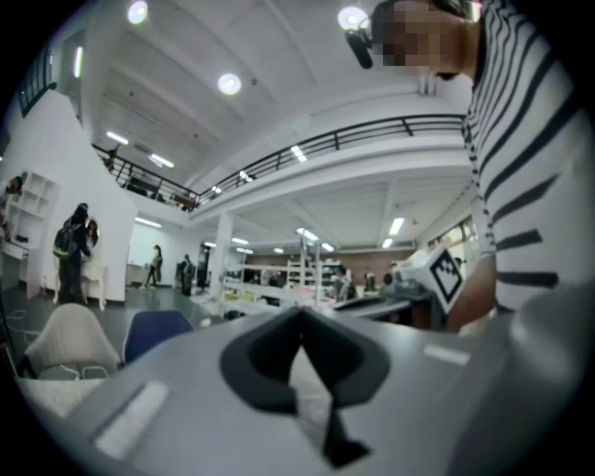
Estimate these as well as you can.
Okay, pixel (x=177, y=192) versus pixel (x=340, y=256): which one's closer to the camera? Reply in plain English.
Measured from the camera, the closer of pixel (x=177, y=192) and pixel (x=340, y=256) is pixel (x=177, y=192).
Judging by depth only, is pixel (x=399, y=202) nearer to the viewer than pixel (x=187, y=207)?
Yes
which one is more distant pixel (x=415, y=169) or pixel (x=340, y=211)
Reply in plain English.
Measured from the camera, the farther of pixel (x=415, y=169) and pixel (x=340, y=211) is pixel (x=340, y=211).
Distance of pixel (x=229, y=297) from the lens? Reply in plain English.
The range from the camera to pixel (x=229, y=297) is 322cm.
